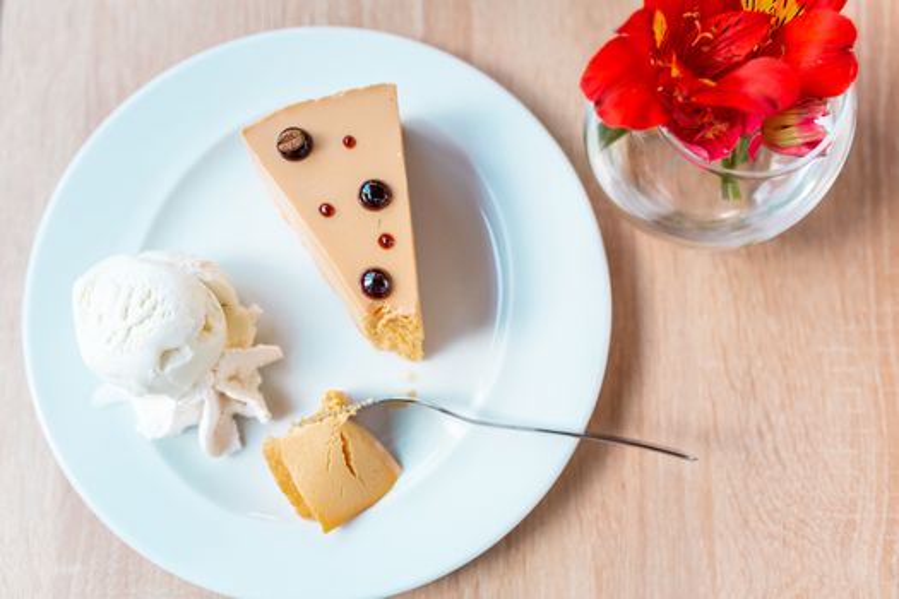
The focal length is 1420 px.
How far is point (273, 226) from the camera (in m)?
0.652
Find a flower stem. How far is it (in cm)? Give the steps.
Pixel: (732, 165)
Opposite edges: (728, 201), (742, 137)
Apparent span = sqrt((742 - 728)^2 + (201 - 137)^2) = 66 px
Real span: about 2.6 cm
Depth = focal length * real span / apparent span = 1420 * 2.6 / 66 = 55.9 cm
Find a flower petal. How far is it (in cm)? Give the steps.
Pixel: (754, 88)
Opposite edges: (694, 96), (798, 83)
Apparent span = sqrt((798 - 694)^2 + (96 - 83)^2) = 105 px
Real span: about 3.6 cm
Depth = focal length * real span / apparent span = 1420 * 3.6 / 105 = 48.7 cm
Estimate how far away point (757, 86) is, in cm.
49.2
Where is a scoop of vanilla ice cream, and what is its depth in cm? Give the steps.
Pixel: (173, 346)
Opposite edges: (96, 266), (262, 421)
Apparent span = sqrt((262 - 96)^2 + (421 - 266)^2) = 227 px
Real span: about 9.7 cm
Depth = focal length * real span / apparent span = 1420 * 9.7 / 227 = 60.7 cm
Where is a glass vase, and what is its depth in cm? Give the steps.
Pixel: (718, 185)
Opposite edges: (601, 185), (834, 178)
Apparent span = sqrt((834 - 601)^2 + (185 - 178)^2) = 233 px
Real span: about 9.6 cm
Depth = focal length * real span / apparent span = 1420 * 9.6 / 233 = 58.5 cm
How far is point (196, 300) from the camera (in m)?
0.605
